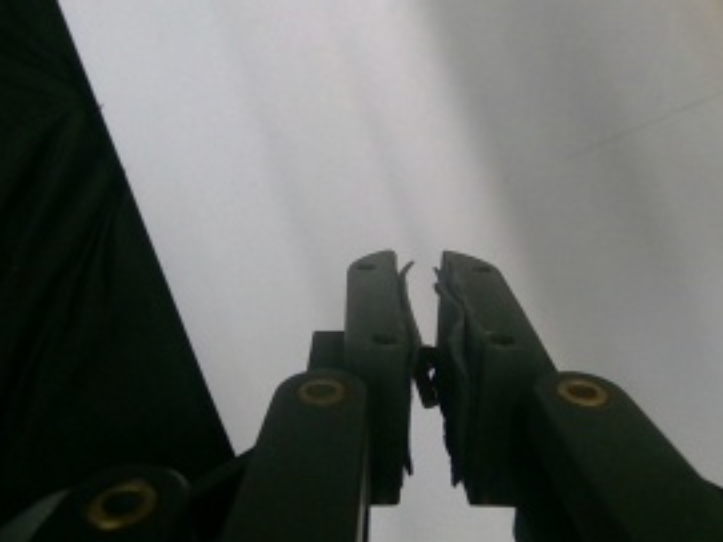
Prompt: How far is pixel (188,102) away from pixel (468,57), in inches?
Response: 5.8 in

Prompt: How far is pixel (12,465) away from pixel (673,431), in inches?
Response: 15.2 in

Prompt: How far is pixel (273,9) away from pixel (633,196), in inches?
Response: 8.2 in

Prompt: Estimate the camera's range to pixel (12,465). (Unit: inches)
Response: 14.4 in

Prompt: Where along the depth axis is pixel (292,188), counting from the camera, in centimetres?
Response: 30.1 cm

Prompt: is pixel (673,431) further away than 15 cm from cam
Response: yep

